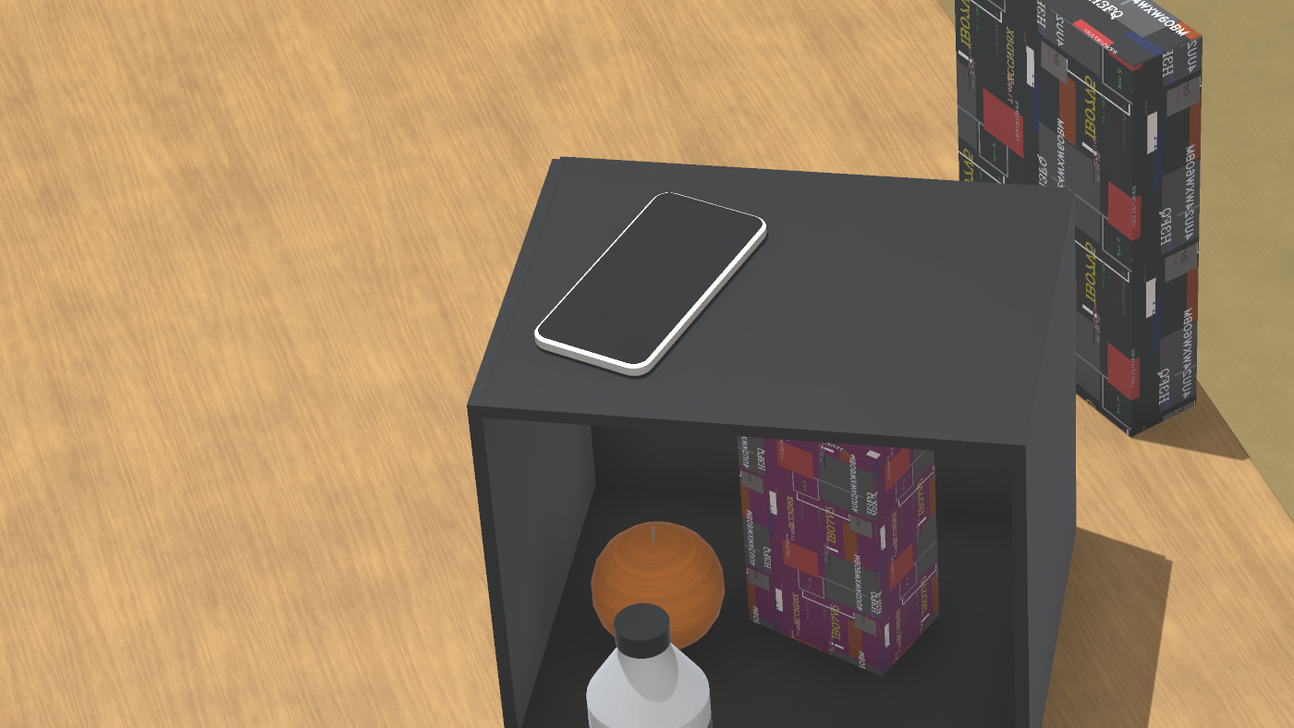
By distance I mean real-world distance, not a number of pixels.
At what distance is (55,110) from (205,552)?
49.7cm

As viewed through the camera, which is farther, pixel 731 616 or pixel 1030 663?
pixel 731 616

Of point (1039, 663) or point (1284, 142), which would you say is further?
point (1284, 142)

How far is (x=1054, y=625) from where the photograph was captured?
2.549 metres

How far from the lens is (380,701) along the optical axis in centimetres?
256.9

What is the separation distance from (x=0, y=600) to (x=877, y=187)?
59.6 centimetres

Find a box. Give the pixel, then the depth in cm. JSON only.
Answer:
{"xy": [840, 545], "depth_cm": 250.1}

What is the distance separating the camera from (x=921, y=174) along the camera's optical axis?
2938 millimetres

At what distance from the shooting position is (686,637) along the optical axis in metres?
2.544

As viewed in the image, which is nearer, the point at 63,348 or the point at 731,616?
the point at 731,616

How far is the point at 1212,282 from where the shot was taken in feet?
14.309

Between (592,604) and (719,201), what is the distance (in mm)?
268

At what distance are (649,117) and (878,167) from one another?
0.169 meters

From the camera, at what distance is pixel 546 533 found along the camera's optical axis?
2565 mm

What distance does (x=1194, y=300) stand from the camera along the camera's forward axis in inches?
105.41

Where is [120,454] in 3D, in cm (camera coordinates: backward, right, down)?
(-276.2, -33.0, 5.7)

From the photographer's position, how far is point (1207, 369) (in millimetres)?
4256

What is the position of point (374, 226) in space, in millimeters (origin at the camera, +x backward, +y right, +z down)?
(-2931, -181, -91)
